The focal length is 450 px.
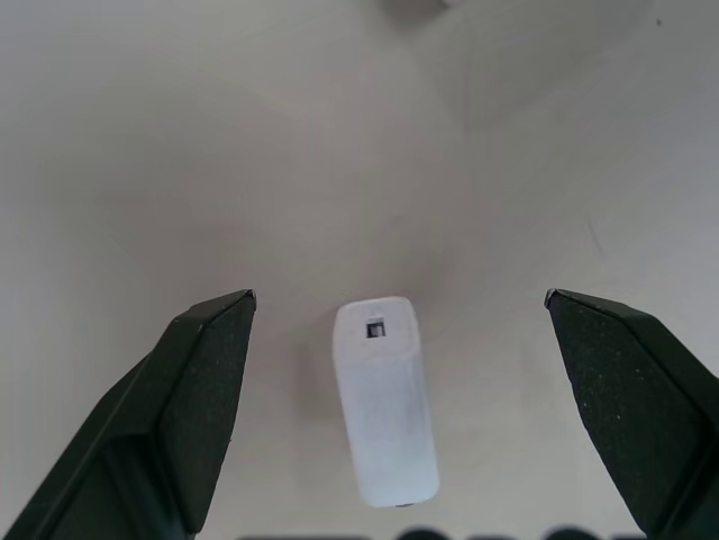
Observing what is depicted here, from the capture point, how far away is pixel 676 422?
6.3 cm

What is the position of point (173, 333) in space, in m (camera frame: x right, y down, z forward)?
(-0.031, 0.010, 0.073)

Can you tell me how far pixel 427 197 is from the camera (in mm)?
125

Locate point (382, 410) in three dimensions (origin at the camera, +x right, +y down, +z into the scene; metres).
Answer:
(0.006, 0.035, 0.113)

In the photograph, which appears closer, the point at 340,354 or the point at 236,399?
the point at 236,399

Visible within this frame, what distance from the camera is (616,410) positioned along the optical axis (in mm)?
77

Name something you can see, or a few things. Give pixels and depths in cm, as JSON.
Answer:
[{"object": "charger", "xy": [384, 397], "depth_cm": 11.2}]

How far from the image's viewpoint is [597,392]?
0.273ft

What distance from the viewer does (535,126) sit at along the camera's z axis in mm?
119

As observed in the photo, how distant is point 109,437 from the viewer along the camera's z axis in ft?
0.189

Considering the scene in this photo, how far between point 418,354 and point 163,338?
6.2 centimetres

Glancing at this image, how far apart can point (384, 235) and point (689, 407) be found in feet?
0.270

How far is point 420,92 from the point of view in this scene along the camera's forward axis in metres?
0.117

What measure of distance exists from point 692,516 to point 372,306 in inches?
3.06

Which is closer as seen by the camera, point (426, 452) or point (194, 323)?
point (194, 323)

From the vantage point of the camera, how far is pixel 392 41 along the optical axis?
11.2 centimetres

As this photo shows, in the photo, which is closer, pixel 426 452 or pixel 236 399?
pixel 236 399
